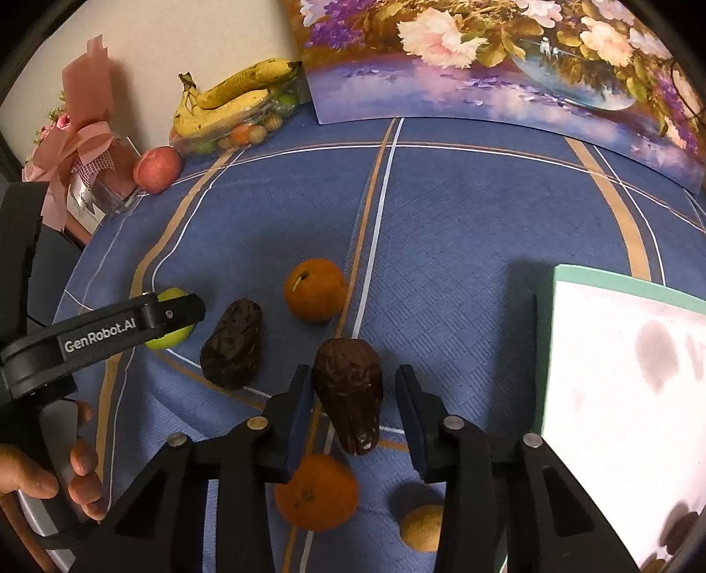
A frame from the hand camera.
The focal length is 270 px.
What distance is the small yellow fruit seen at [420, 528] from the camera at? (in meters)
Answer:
0.082 m.
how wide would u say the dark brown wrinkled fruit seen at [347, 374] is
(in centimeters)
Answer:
2.8 cm.
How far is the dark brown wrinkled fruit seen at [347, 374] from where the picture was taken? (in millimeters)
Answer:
110 mm.
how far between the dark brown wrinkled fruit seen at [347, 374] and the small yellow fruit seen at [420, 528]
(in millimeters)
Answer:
77 mm.
